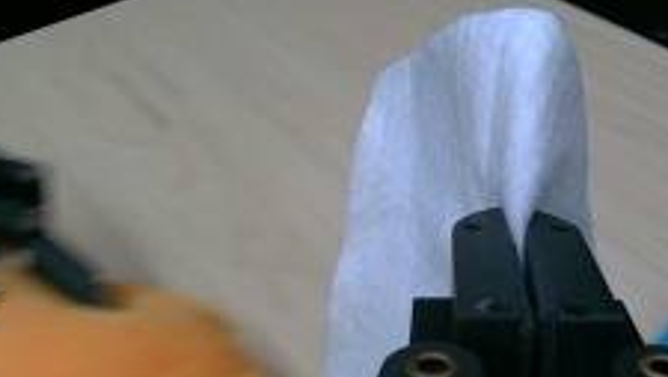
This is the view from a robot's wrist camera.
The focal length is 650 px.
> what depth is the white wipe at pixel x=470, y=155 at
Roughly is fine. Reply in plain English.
Somewhere near 0.11 m.
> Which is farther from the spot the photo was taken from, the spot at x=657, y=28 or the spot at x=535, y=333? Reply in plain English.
The spot at x=657, y=28 sits farther back.
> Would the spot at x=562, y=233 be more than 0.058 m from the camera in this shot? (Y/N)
Y
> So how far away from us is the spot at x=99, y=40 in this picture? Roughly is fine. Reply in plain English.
The depth is 0.58 m.
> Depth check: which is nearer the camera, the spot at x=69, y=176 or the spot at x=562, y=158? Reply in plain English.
The nearer one is the spot at x=562, y=158.
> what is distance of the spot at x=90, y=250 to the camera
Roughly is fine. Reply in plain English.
0.39 m, roughly.
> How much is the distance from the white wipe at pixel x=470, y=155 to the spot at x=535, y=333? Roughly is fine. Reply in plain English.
About 0.04 m, straight-line.
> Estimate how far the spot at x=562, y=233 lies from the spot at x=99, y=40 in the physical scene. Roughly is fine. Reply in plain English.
0.55 m or so.
